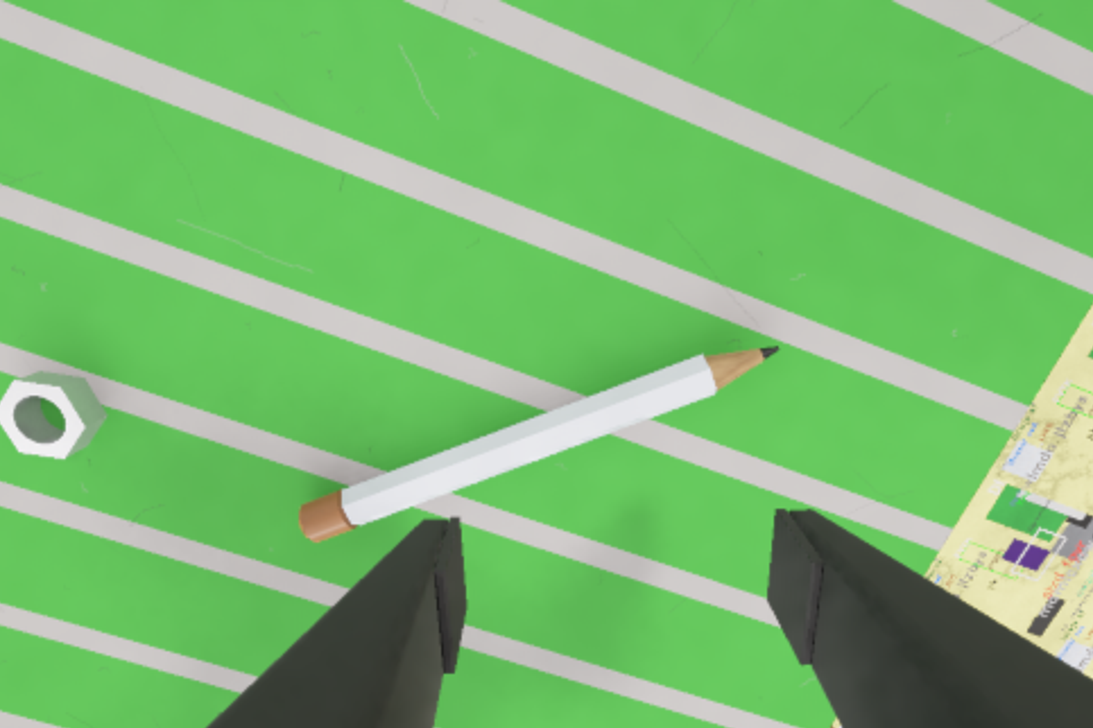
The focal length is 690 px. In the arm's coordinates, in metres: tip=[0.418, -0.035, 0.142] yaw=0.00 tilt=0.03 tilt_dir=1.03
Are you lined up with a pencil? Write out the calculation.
Pencil: at (526, 442)
Where the gripper would land: (595, 462)
Gap right in the image ≈ -0.015 m
Gap up in the image ≈ 0.009 m
Image right, in the arm's axes = (cos(yaw), sin(yaw)) = (cos(0.00), sin(0.00)) = (1.000, 0.000)
Image up, in the arm's axes = (-sin(yaw), cos(yaw)) = (0.000, 1.000)
Move = gap right × image right + gap up × image up = -0.015 × (1.000, 0.000) + 0.009 × (0.000, 1.000) = (-0.015, 0.009) m
New position = tip + move = (0.418, -0.035) + (-0.015, 0.009) = (0.403, -0.026) m
Length of the move = √((-0.015)² + 0.009²) = 0.017 m
Lined up (within 0.02 m)? 0.017 < 0.02, so yes
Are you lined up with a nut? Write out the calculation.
Nut: at (37, 426)
Where the gripper would land: (595, 462)
Gap right in the image ≈ -0.122 m
Gap up in the image ≈ 0.015 m
Image right, in the arm's axes = (cos(yaw), sin(yaw)) = (cos(0.00), sin(0.00)) = (1.000, 0.000)
Image up, in the arm's axes = (-sin(yaw), cos(yaw)) = (0.000, 1.000)
Move = gap right × image right + gap up × image up = -0.122 × (1.000, 0.000) + 0.015 × (0.000, 1.000) = (-0.122, 0.015) m
New position = tip + move = (0.418, -0.035) + (-0.122, 0.015) = (0.296, -0.020) m
Length of the move = √((-0.122)² + 0.015²) = 0.123 m
Lined up (within 0.02 m)? 0.123 ≥ 0.02, so no
